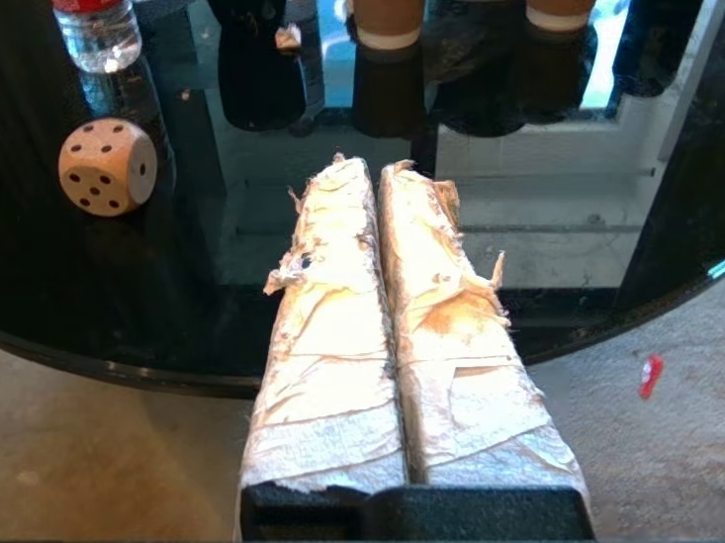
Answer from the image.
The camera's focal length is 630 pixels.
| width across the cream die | 6.6 cm |
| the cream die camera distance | 41.8 cm |
